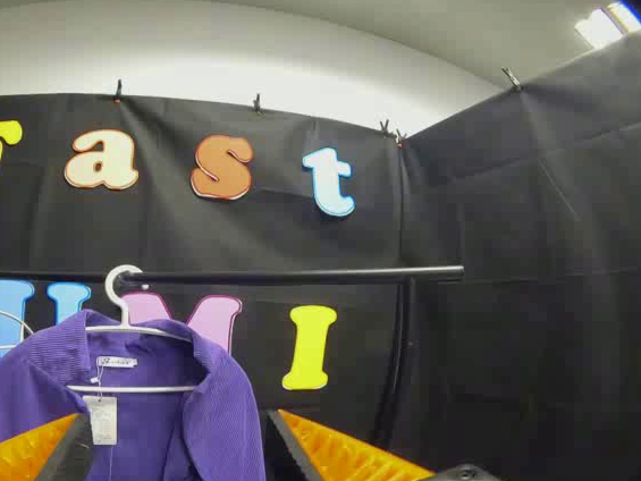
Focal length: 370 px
Q1. Of the two, the point at column 275, row 298 and the purple corduroy shirt near column 158, row 453, which one is farther back?
A1. the point at column 275, row 298

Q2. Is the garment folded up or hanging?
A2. It is hanging.

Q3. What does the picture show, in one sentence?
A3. It shows a robot gripper's view of a purple garment hanging from a black rail in front of a black backdrop with colourful letters.

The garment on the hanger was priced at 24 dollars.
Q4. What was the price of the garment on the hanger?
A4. It was priced at 24 dollars.

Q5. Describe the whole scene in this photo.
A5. A purple garment with a tag hangs on a white hanger from a black rail, with orange gripper fingers at the bottom of the view. Behind it, black fabric is clipped up as a backdrop and decorated with large colourful letters. A pale wall or ceiling and a bright light can be seen above the fabric.

Q6. Quick one: the black rail near column 243, row 276 nearer the lens than the point at column 368, row 145? Return a boolean.
A6. true

